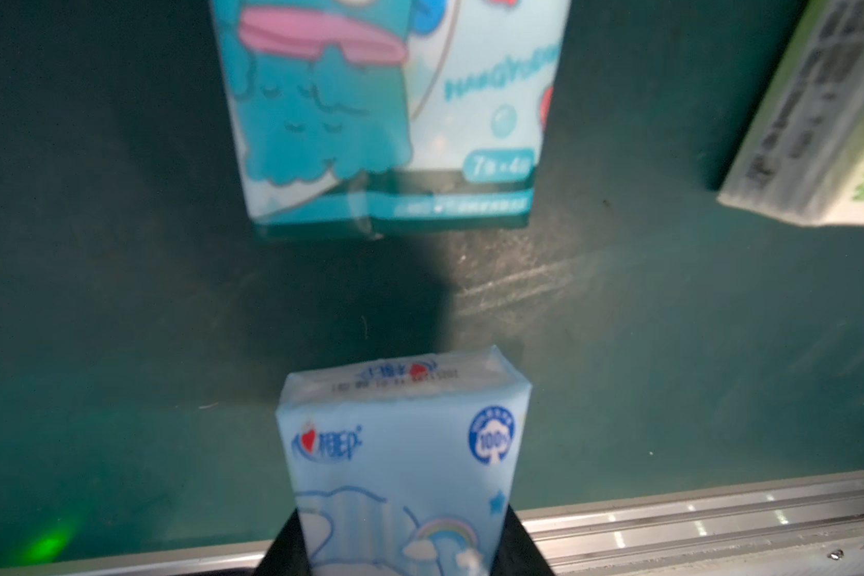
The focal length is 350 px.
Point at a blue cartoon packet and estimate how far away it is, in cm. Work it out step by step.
Position in the image: (390, 64)
Opposite edges: (226, 98), (549, 98)
Size in the image = 549 - 226 = 323 px
Real size ≈ 4.7 cm
Distance from the camera = focal length × real size / size in the image = 350 × 4.7 / 323 = 5.1 cm
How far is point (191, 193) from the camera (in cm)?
7.7
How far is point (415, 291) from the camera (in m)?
0.097
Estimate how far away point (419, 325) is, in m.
0.104
